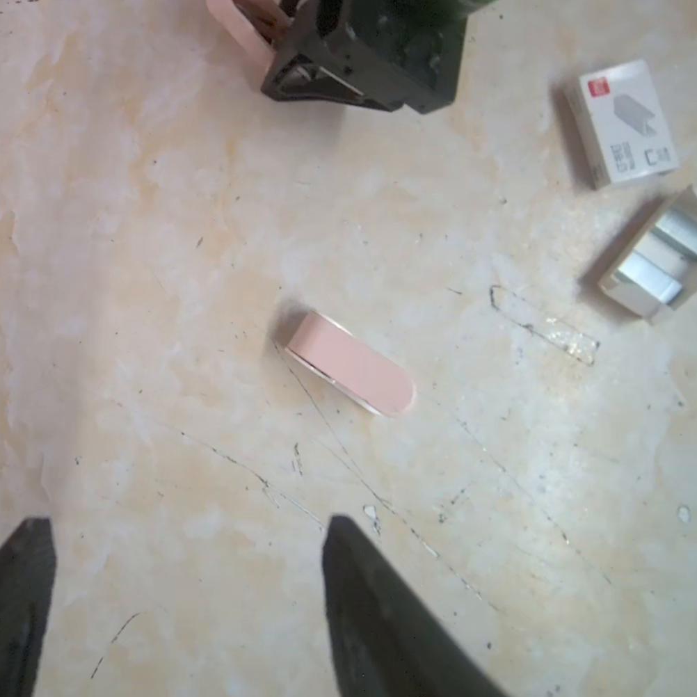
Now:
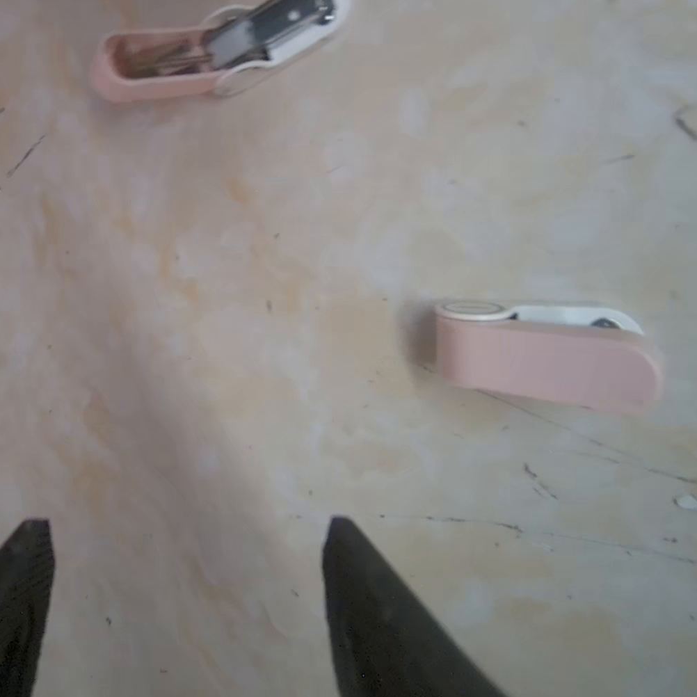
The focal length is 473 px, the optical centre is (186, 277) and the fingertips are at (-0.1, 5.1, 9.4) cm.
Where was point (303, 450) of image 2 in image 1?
[155, 357]
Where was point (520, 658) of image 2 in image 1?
[214, 573]
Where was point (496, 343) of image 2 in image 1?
[338, 340]
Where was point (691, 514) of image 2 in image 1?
[367, 519]
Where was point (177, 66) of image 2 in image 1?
[261, 29]
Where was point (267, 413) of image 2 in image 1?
[146, 316]
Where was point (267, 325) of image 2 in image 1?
[189, 254]
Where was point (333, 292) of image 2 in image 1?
[250, 261]
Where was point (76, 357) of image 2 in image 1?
[12, 178]
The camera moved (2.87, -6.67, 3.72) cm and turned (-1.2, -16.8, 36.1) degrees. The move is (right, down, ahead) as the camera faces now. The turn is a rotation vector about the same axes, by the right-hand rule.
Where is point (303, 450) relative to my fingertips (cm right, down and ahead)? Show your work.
In image 1: (155, 357)
Lens distortion: small
With the camera's turn undone = (155, 357) rotated by (1.2, 16.8, -36.1) degrees = (339, 310)
Disparity in y = 310 - 450 = -140 px
Pixels from centre = 310 - 277 = 33 px
Depth = (focal length * move down - pixels from centre * move ahead) / disparity = (473 * (-6.67) - 33 * 3.72) / (-140) = (-3154.91 - 122.76) / (-140) = -3277.67 / (-140) = 23.4 cm
Right of the camera ~ 5.8 cm
Down from the camera ~ 8.0 cm
From the fingertips = (right, down, depth) - fingertips = (5.8, 8.0, 23.4) - (-0.1, 5.1, 9.4) = (5.9, 2.9, 14.0) cm
Between the fingers? no
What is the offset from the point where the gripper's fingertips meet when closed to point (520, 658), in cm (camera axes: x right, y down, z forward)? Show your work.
In image 1: (214, 573)
Lens distortion: small
With the camera's turn undone = (214, 573) rotated by (1.2, 16.8, -36.1) degrees = (541, 469)
Disparity in y = 469 - 658 = -189 px
Pixels from centre = 469 - 277 = 192 px
Depth = (focal length * move down - pixels from centre * move ahead) / disparity = (473 * (-6.67) - 192 * 3.72) / (-189) = (-3154.91 - 714.24) / (-189) = -3869.15 / (-189) = 20.5 cm
Right of the camera ~ 14.5 cm
Down from the camera ~ 15.5 cm
From the fingertips = (right, down, depth) - fingertips = (14.5, 15.5, 20.5) - (-0.1, 5.1, 9.4) = (14.6, 10.4, 11.1) cm
Between the fingers? no
